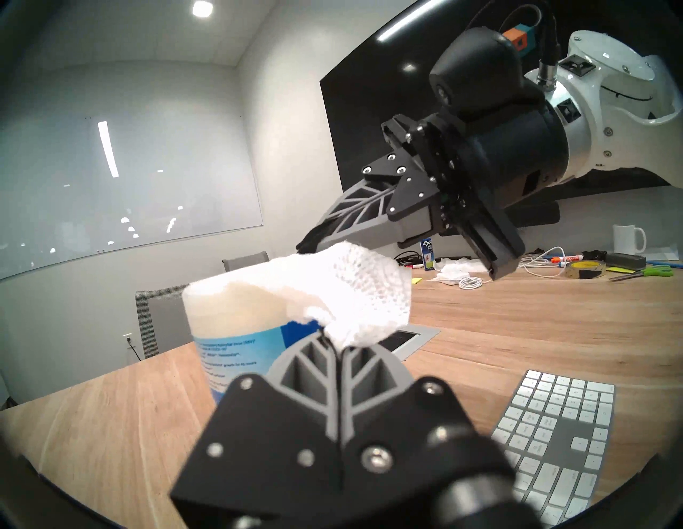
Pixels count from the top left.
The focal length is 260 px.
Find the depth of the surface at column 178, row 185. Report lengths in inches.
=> It's roughly 89.3 in from the lens.
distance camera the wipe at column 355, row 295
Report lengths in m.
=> The wipe at column 355, row 295 sits about 0.127 m away.
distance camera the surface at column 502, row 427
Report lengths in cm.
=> Somewhere near 22.6 cm.
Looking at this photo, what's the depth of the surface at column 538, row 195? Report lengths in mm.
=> Depth: 800 mm.
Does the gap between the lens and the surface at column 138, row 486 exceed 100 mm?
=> Yes.
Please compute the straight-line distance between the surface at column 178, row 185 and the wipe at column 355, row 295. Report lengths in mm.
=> roughly 2716 mm
